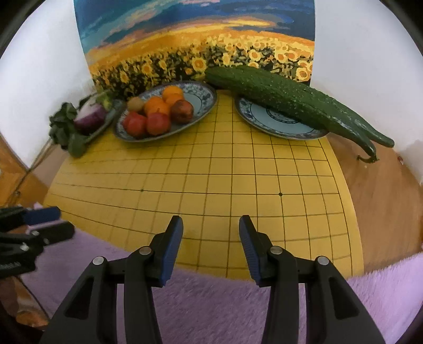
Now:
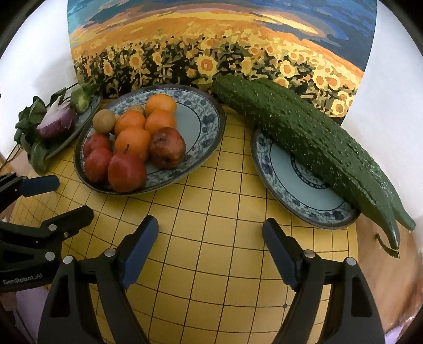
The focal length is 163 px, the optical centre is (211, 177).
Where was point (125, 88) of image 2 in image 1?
[140, 90]
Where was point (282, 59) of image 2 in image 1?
[249, 49]
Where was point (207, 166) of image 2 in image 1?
[209, 121]
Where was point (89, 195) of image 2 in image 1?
[127, 153]
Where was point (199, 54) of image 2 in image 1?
[193, 57]
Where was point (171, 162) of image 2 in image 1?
[186, 117]
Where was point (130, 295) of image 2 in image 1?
[162, 202]
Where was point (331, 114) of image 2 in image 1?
[298, 80]
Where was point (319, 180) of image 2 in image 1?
[290, 119]
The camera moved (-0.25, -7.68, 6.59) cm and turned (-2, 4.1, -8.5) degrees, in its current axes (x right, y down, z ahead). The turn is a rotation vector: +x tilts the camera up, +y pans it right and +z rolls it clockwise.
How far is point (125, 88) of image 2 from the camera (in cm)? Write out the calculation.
In image 1: (140, 90)
Lens distortion: too large to triangulate
Depth by eye ≈ 22.0 cm
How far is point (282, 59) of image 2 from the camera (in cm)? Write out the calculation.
In image 1: (249, 49)
Lens distortion: too large to triangulate
Depth by eye ≈ 14.9 cm
